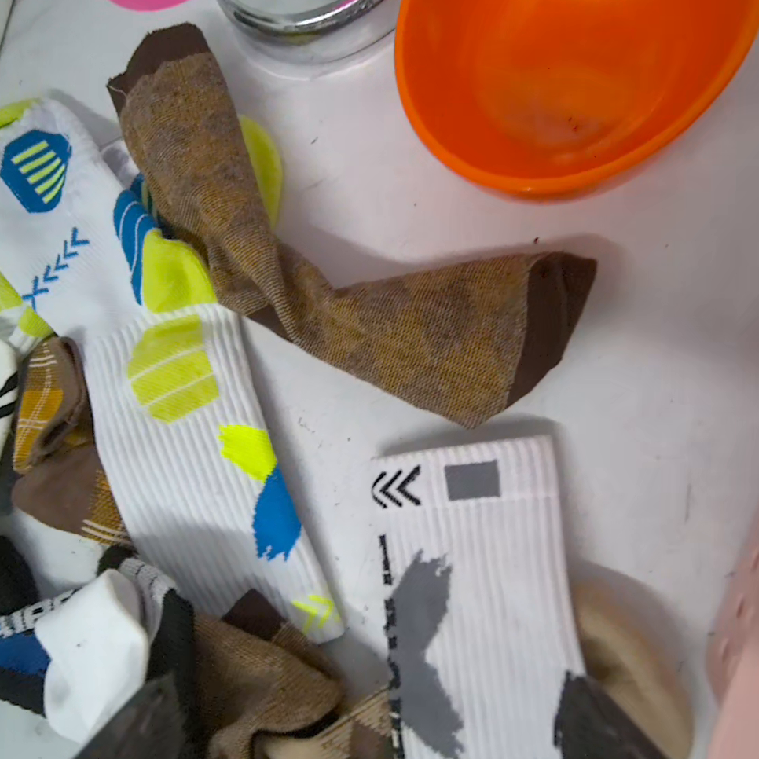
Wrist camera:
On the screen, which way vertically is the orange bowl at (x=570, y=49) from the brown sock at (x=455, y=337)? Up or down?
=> up
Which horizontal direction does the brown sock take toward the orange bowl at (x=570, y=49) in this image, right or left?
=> right
